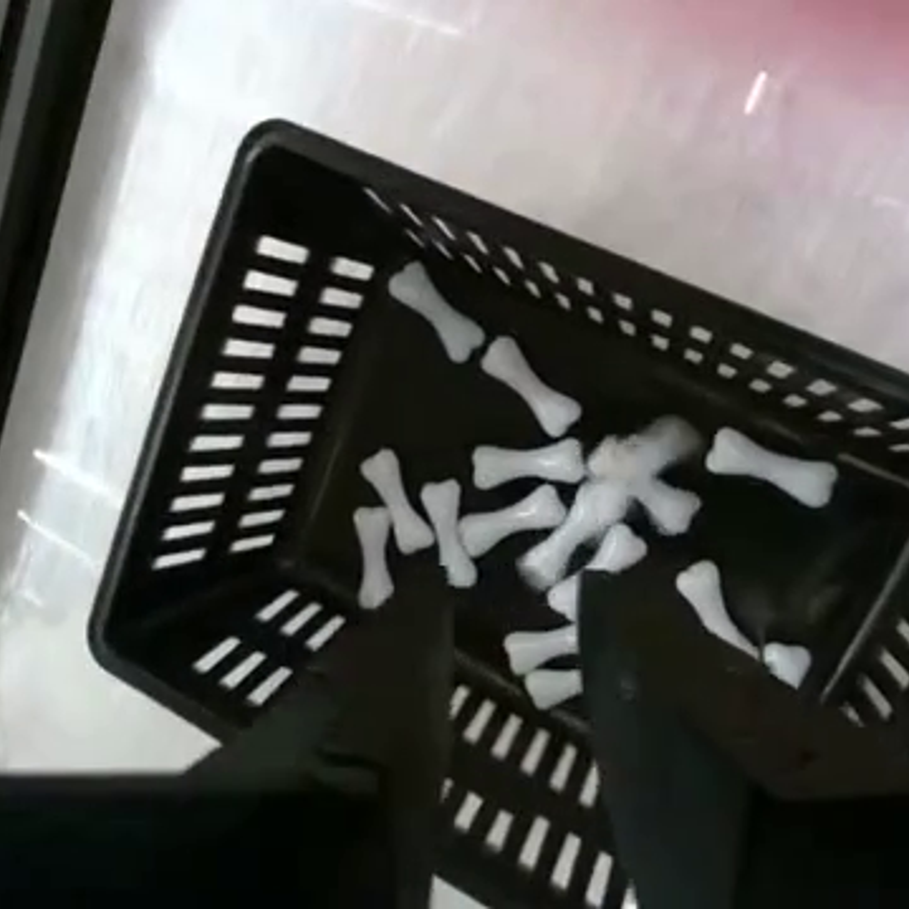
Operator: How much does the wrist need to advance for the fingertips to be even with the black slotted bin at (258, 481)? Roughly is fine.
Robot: 8 centimetres.
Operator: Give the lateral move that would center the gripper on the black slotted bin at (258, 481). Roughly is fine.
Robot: Left by 5 centimetres.
